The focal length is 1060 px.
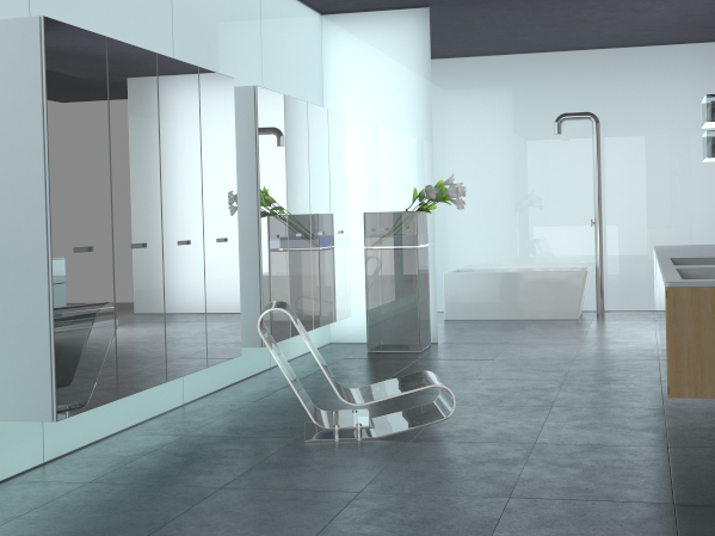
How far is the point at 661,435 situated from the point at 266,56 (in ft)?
18.2

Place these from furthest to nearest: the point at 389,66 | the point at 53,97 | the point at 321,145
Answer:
the point at 389,66
the point at 321,145
the point at 53,97

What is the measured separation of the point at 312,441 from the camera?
6831 mm

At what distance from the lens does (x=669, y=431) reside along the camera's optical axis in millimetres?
6799

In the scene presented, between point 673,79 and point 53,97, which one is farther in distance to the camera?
point 673,79

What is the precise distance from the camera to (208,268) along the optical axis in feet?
25.9

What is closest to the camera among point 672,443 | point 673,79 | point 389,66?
point 672,443

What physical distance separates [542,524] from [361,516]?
87 centimetres

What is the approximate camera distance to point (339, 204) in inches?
444

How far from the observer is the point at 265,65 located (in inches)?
404

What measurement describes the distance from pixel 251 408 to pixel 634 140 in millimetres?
8770

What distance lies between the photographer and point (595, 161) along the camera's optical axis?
14337 mm

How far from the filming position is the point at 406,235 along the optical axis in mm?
11124

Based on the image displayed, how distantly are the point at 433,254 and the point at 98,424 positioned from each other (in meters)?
5.53

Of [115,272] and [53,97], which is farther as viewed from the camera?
[115,272]

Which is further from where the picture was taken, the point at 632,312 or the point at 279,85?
the point at 632,312

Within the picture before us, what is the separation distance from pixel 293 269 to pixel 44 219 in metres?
4.09

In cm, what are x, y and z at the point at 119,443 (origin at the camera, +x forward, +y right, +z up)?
(701, -155, -114)

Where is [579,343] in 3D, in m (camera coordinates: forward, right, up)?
(11.55, 2.44, -0.82)

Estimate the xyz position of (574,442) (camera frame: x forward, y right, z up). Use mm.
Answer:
(6577, 1353, -1083)

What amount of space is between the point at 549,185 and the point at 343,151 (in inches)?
190

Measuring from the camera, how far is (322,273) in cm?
1065

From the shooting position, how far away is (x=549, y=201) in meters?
15.3
